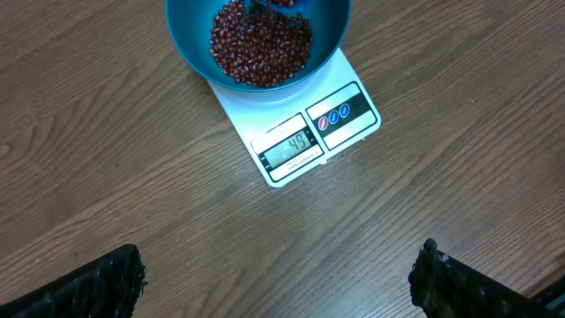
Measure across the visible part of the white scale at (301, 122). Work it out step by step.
Physical size: about 15.2 cm
Edge pixels: (241, 137), (355, 73)
Size in pixels = sqrt((355 - 241)^2 + (137 - 73)^2) = 131 px
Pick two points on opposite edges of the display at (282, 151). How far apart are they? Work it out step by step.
Physical size: about 5.2 cm
Edge pixels: (268, 160), (307, 137)
Size in pixels = sqrt((307 - 268)^2 + (160 - 137)^2) = 45 px
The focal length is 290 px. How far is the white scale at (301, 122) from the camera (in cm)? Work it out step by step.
Distance from the camera = focal length * physical size / size in pixels = 290 * 15.2 / 131 = 33.6 cm
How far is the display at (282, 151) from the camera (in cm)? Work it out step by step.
Distance from the camera = focal length * physical size / size in pixels = 290 * 5.2 / 45 = 33.5 cm
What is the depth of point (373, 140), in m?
0.348
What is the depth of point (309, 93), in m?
0.331
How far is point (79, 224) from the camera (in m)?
0.343
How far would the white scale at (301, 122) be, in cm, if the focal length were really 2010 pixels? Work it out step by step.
Distance from the camera = focal length * physical size / size in pixels = 2010 * 15.2 / 131 = 233.2 cm
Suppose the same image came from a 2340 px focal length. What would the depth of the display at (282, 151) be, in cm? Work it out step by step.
Distance from the camera = focal length * physical size / size in pixels = 2340 * 5.2 / 45 = 270.4 cm
